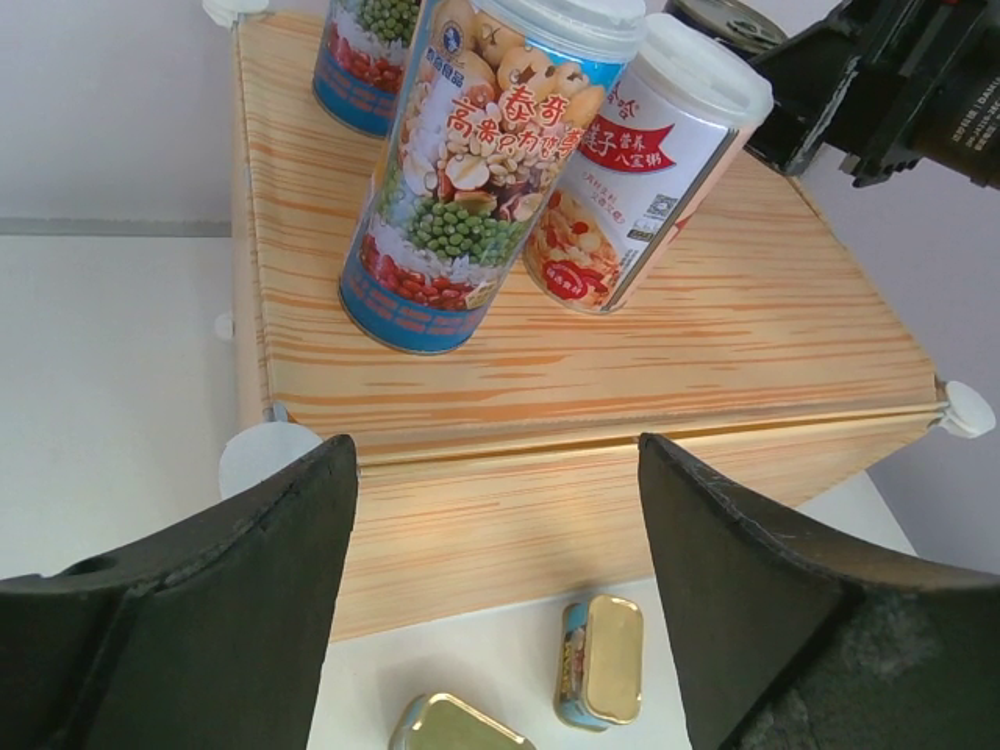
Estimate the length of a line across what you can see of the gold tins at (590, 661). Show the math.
Real span ~ 6.6 cm
Endpoints: (560, 658), (641, 667)
Span in the image = sqrt((641 - 560)**2 + (667 - 658)**2) = 81 px
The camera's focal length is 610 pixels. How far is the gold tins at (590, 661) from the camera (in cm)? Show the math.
Distance = focal length * real span / span in the image = 610 * 6.6 / 81 = 49.7 cm
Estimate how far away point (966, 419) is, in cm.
36.3
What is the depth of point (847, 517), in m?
0.73
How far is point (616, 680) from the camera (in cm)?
47.6
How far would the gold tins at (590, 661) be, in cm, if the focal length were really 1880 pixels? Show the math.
Distance = focal length * real span / span in the image = 1880 * 6.6 / 81 = 153.2 cm
